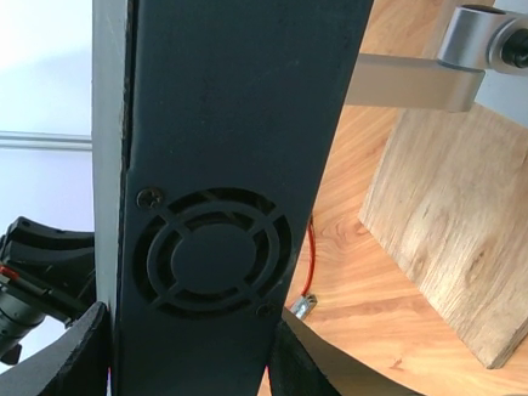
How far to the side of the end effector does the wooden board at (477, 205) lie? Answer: right 22.7 centimeters
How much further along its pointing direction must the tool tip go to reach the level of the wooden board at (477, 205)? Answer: approx. 18.6 centimeters
